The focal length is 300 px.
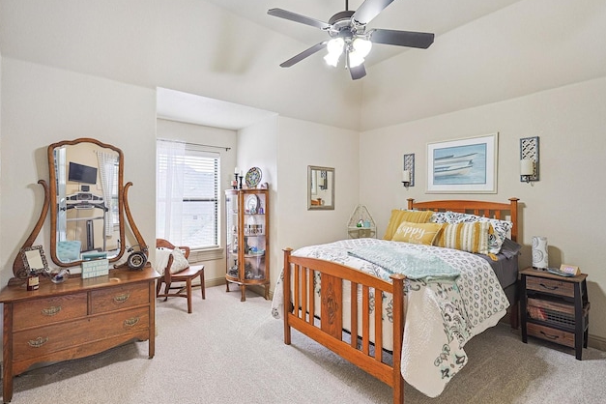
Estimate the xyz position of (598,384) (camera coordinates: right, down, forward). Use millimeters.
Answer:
(2186, 1346, 2219)

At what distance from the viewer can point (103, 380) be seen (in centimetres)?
226

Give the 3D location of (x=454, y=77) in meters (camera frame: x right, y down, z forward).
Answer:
(1.75, -1.43, 3.45)

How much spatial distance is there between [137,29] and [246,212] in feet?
7.64

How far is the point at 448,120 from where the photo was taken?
3848 mm

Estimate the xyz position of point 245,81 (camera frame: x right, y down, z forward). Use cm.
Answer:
(-65, -137, 342)

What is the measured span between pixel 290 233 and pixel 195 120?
2089 mm

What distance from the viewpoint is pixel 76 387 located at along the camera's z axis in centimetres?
218

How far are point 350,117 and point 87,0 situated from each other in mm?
3328

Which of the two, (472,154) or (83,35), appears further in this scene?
(472,154)

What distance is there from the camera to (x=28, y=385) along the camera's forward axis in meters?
2.20

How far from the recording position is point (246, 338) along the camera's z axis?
9.60 ft

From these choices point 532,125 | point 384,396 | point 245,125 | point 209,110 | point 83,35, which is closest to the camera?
point 384,396

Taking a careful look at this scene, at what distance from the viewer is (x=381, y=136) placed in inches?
183

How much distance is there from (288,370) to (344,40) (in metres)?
2.53

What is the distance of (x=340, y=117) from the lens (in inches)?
178

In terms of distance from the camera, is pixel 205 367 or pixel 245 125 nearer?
pixel 205 367

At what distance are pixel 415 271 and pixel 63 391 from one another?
2597 mm

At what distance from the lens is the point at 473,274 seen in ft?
7.82

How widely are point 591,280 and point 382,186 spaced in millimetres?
2538

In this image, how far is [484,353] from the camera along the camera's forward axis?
266 cm

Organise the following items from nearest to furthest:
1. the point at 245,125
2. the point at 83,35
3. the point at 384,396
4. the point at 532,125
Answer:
the point at 384,396 < the point at 83,35 < the point at 532,125 < the point at 245,125

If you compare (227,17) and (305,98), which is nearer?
(227,17)
